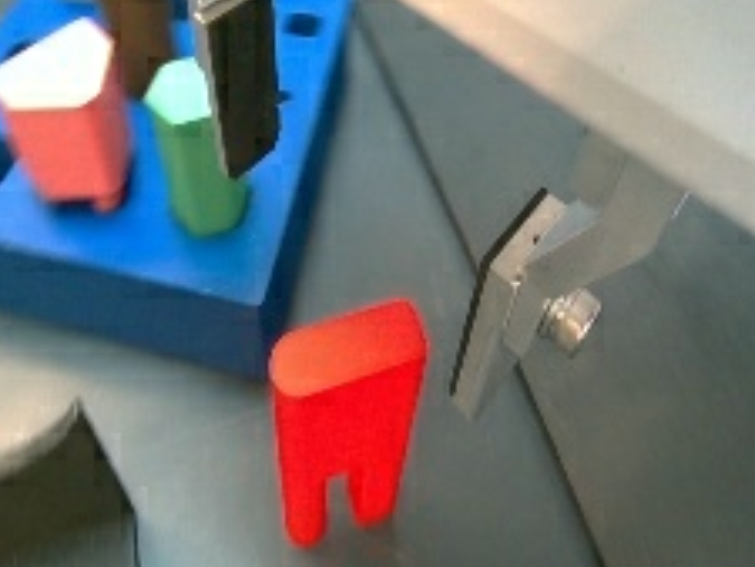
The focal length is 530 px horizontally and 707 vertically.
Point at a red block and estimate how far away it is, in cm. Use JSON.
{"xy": [343, 421], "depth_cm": 18.2}
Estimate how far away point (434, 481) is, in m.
0.262
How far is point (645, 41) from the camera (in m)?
0.060
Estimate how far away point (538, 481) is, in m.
0.263
